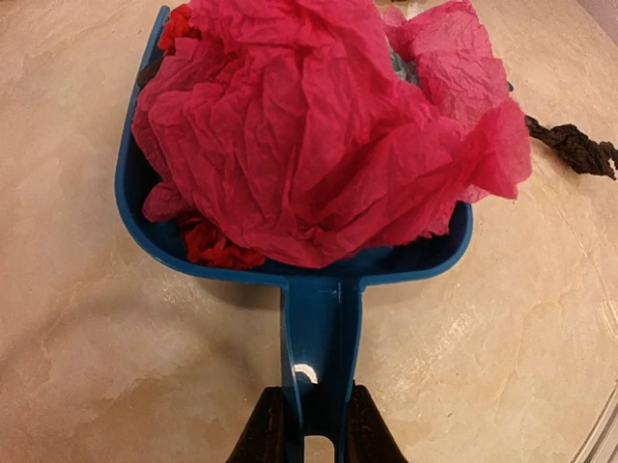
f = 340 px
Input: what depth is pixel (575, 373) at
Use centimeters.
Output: 14.0
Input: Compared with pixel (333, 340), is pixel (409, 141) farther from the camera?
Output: No
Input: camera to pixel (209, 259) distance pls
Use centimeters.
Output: 8.7
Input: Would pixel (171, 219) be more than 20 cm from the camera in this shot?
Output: No
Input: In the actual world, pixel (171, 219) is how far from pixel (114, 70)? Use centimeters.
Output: 11.5
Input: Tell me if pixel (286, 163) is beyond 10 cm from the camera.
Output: No
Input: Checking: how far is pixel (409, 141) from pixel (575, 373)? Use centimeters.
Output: 18.0
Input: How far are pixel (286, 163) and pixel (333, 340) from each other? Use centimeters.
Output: 5.0
